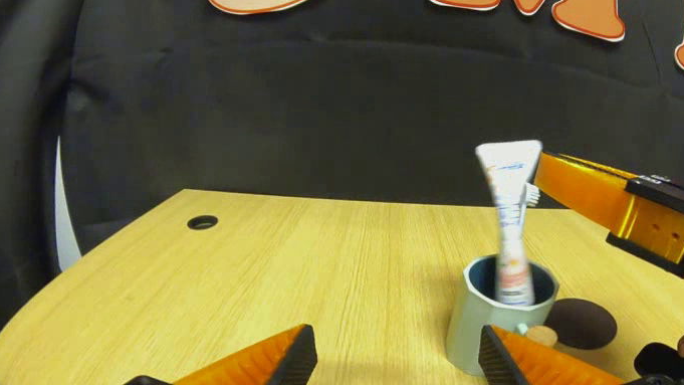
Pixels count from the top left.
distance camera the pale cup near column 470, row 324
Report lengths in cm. 22.2 cm
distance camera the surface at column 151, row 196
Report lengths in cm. 70.1 cm
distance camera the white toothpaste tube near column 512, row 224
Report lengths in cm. 19.4 cm
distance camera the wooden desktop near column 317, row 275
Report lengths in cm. 41.0 cm
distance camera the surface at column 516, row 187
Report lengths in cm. 19.1 cm
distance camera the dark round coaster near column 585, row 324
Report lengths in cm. 26.4 cm
